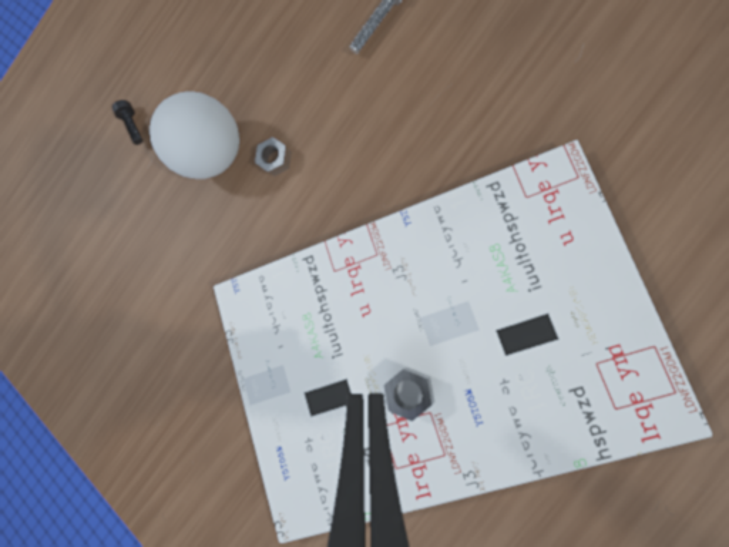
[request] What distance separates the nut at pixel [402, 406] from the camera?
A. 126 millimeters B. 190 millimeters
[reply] B
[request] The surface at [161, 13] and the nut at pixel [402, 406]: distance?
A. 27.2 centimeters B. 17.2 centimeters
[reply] A
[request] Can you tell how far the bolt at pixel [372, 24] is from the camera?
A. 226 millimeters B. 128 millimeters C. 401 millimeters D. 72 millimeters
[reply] A
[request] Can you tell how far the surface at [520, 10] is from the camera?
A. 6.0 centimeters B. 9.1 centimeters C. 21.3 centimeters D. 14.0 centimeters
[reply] C
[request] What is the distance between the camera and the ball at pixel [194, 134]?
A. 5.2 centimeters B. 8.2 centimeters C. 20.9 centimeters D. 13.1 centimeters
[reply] C
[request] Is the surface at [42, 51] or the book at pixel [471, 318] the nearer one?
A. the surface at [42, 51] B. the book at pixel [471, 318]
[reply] B
